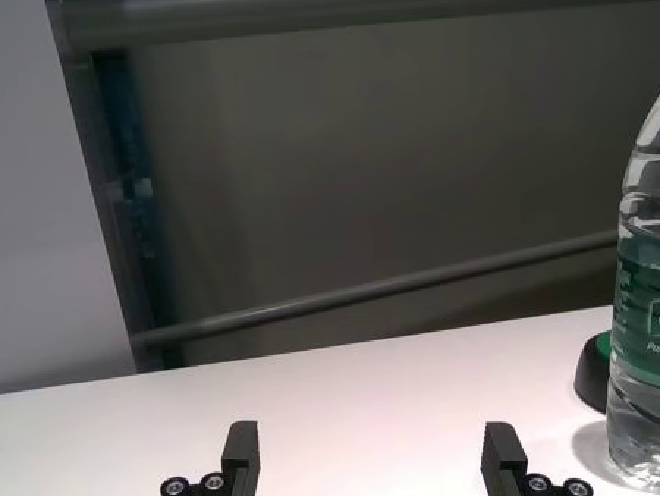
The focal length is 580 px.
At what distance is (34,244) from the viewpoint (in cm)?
47.1

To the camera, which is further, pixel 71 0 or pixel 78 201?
pixel 71 0

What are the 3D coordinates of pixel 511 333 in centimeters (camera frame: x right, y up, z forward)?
(15.5, -7.3, 48.4)

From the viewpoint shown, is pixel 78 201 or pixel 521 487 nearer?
pixel 521 487

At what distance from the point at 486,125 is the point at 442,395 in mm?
631

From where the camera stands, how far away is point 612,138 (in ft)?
3.225

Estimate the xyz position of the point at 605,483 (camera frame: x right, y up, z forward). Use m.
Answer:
(0.146, -0.125, 0.294)

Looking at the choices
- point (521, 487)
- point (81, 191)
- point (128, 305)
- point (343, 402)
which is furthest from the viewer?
point (128, 305)

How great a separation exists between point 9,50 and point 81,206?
4.84 inches

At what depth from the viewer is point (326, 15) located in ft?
2.049

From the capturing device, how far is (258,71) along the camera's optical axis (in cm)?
83.1

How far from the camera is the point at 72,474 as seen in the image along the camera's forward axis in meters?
0.359

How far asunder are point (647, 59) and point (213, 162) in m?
0.734

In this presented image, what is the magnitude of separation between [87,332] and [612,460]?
1.363 ft

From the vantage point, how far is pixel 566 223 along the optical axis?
3.296 feet

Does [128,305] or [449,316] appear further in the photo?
[449,316]

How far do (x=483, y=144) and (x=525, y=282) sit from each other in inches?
10.51

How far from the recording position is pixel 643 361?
27.6cm

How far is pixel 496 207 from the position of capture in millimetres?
967

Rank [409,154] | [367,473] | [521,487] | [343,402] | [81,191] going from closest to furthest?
1. [521,487]
2. [367,473]
3. [343,402]
4. [81,191]
5. [409,154]

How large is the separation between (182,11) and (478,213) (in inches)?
22.78

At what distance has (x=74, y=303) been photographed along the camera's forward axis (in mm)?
489

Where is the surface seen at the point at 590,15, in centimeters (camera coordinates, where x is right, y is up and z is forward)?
(41.4, 36.9, 92.2)
